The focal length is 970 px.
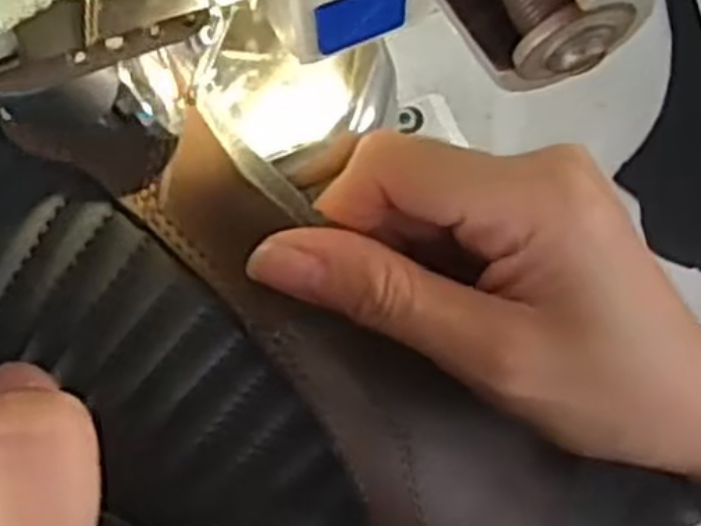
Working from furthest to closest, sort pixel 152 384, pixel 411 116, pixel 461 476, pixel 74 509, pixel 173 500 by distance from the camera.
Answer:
1. pixel 411 116
2. pixel 461 476
3. pixel 152 384
4. pixel 173 500
5. pixel 74 509

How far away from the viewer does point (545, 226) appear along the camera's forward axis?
0.671 ft

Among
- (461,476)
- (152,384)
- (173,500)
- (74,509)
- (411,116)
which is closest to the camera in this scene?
(74,509)

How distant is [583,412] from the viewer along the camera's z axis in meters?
0.22

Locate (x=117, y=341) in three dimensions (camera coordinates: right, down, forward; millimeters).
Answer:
(-49, 17, 217)

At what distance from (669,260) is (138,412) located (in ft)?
0.91

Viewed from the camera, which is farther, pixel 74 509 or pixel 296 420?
pixel 296 420

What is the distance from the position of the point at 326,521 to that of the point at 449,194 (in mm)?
73

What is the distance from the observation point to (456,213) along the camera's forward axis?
0.21m

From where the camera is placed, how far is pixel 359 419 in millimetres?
235

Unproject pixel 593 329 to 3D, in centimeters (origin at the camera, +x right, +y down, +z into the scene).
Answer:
(5.3, 1.5, 21.0)

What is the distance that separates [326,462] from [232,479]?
0.086 ft

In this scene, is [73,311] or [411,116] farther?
[411,116]

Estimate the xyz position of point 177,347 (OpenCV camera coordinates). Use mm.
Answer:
(-37, 18, 217)

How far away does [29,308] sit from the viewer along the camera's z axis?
8.63 inches

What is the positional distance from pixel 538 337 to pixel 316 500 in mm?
58

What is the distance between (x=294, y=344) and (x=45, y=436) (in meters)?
0.08

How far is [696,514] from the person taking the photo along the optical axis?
0.27 meters

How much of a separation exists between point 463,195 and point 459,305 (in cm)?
2.4

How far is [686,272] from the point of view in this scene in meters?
0.41

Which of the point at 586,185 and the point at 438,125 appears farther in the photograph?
the point at 438,125

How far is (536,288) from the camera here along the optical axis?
210 mm

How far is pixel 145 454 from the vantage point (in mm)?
200
